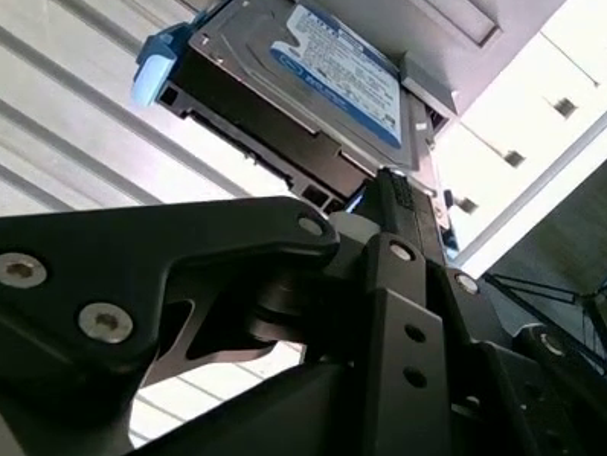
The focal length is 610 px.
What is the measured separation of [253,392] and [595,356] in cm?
112.9

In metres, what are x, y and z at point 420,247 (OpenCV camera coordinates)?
(0.025, 0.004, 0.130)

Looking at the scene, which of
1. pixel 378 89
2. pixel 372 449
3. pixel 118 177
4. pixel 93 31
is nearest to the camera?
pixel 372 449

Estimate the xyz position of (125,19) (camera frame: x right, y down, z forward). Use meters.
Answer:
(-0.094, -0.111, 0.332)

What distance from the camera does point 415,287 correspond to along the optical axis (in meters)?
0.108

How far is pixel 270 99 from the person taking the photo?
185mm

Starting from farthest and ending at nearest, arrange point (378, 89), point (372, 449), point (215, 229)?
1. point (378, 89)
2. point (215, 229)
3. point (372, 449)

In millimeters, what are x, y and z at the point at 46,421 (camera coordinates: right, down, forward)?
(-31, 23, 74)

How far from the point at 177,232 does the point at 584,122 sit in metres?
0.301

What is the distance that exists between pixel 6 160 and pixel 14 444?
0.351m

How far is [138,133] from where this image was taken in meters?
0.365

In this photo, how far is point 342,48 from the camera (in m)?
0.271

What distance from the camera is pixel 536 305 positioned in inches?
51.56

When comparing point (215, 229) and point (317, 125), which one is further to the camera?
point (317, 125)

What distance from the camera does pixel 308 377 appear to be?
3.31 inches

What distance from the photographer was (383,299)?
0.097m

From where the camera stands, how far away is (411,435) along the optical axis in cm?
7.2

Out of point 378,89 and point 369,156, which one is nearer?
point 369,156

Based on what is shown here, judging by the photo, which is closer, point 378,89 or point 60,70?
point 378,89

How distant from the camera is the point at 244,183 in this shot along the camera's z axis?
1.225 feet

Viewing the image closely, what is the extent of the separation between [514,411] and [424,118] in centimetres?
21.2

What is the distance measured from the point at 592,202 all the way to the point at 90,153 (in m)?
1.127

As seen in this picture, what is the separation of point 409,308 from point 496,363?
0.054ft
